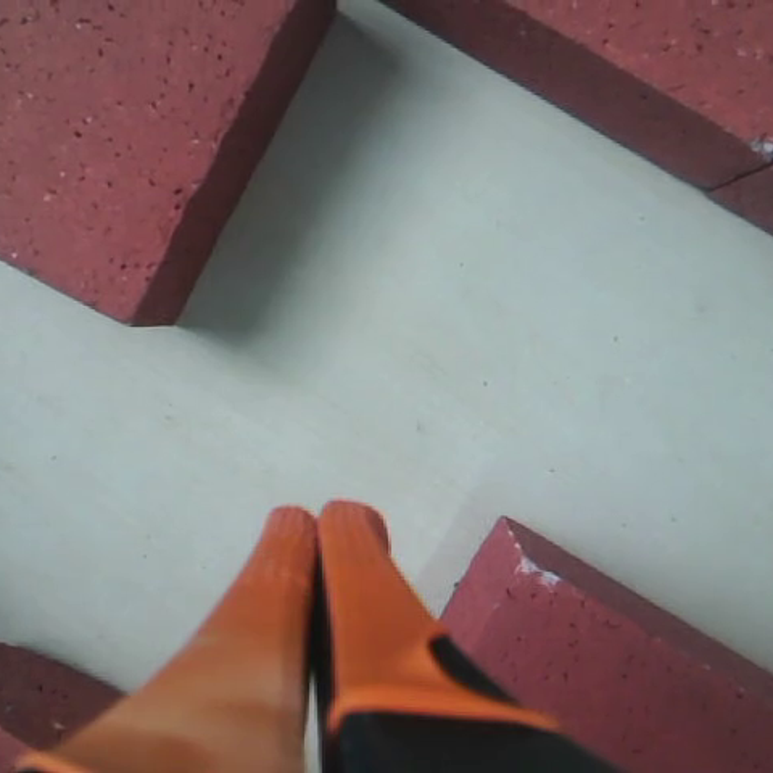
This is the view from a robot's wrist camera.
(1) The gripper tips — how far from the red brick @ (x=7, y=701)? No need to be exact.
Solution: It's 171mm.
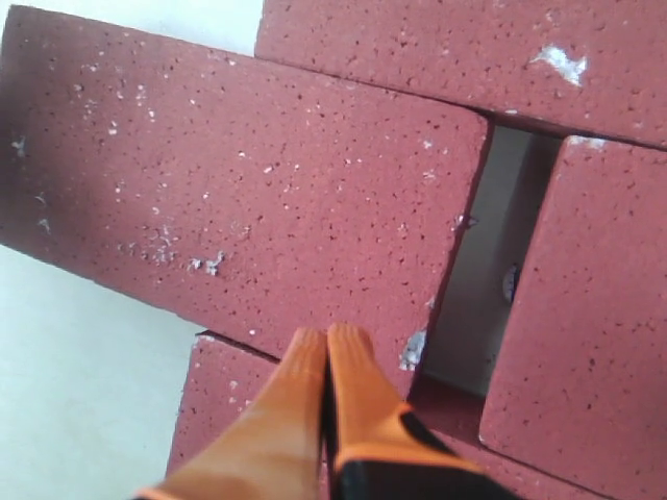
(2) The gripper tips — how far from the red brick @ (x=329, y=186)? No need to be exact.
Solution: It's 100mm.
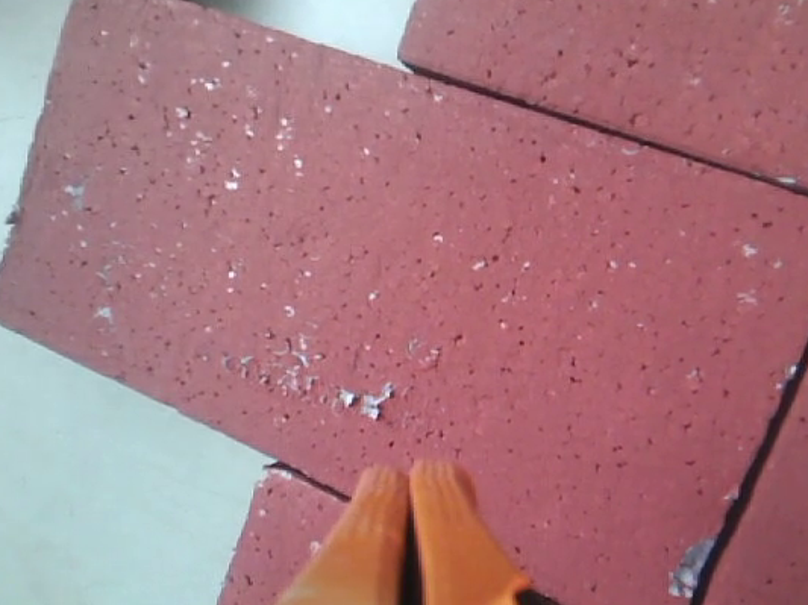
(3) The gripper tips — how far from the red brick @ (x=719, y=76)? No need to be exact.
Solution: It's 133mm.
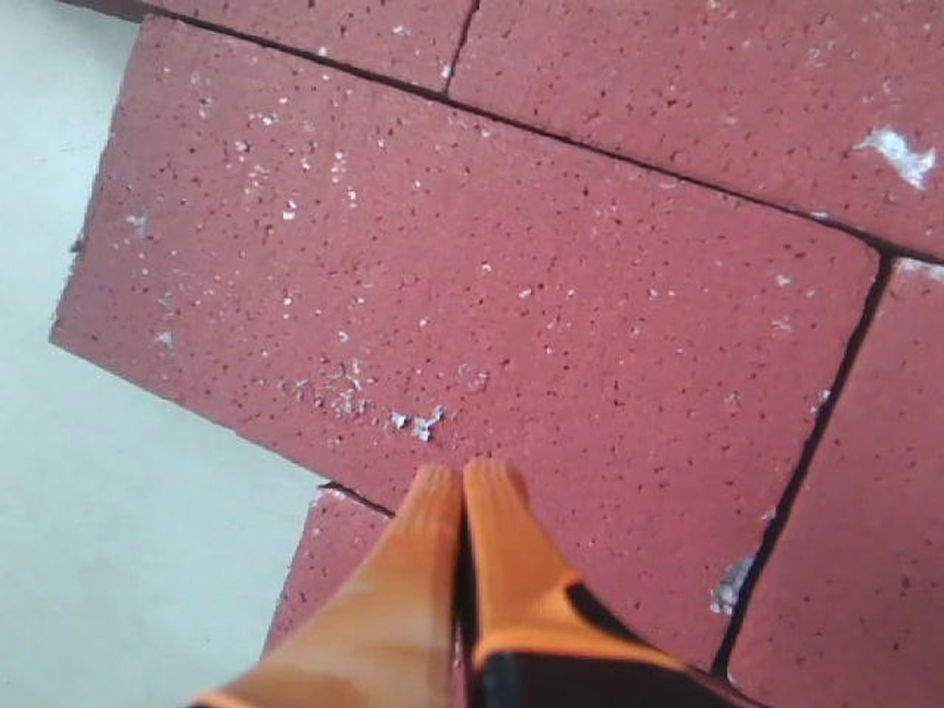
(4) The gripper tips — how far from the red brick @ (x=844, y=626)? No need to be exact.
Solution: It's 119mm.
